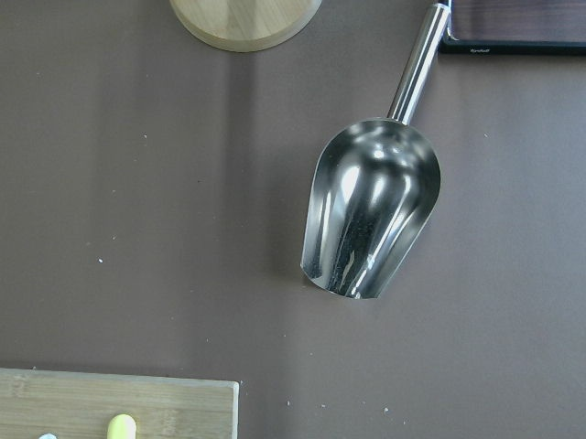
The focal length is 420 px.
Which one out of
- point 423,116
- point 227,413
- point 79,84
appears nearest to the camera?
point 227,413

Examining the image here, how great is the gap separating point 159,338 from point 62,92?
24.7cm

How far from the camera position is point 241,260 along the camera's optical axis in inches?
14.63

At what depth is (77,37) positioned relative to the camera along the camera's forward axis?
0.402 meters

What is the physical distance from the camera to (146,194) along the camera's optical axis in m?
0.383

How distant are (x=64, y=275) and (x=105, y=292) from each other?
4.2 cm

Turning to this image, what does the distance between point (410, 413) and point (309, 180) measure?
214 millimetres

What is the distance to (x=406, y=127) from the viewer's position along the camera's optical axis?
321 mm

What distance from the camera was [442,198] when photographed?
365 millimetres

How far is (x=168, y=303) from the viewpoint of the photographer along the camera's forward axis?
1.222 feet

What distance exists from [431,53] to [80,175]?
321 millimetres

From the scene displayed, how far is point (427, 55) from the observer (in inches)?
12.76

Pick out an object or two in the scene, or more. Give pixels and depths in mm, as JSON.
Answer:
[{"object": "steel scoop", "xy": [370, 211], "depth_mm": 343}]

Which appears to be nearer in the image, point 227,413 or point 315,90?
point 227,413

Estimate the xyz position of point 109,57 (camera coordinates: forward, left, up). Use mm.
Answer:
(398, 174, 152)

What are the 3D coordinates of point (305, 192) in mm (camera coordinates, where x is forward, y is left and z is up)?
(374, -10, 23)

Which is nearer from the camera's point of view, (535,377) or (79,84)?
(535,377)

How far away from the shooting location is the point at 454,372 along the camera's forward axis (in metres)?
0.350
